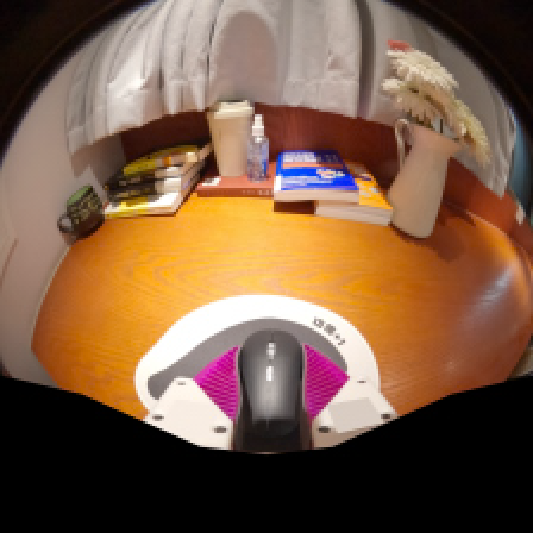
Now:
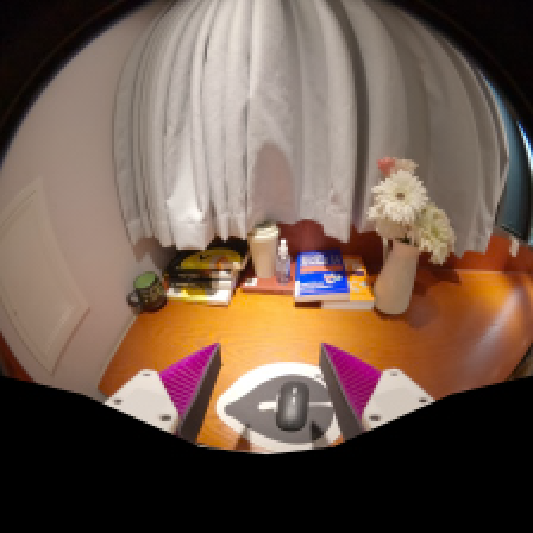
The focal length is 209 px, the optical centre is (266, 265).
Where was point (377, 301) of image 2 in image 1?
[395, 213]
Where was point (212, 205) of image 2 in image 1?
[161, 73]
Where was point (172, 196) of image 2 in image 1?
[116, 78]
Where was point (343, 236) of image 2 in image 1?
[349, 108]
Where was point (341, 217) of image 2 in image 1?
[345, 84]
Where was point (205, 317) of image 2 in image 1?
[142, 232]
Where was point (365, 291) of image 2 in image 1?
[378, 198]
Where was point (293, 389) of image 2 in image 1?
[270, 347]
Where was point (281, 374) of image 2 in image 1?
[251, 319]
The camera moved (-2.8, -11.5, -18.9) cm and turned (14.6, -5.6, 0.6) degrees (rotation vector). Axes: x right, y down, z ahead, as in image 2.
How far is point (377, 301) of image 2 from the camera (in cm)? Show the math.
Match in image 1: (395, 213)
Lens distortion: too large to triangulate
Depth by eye ~ 51.3 cm
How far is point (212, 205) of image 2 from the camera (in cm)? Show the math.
Match in image 1: (161, 73)
Lens distortion: too large to triangulate
Depth by eye ~ 46.0 cm
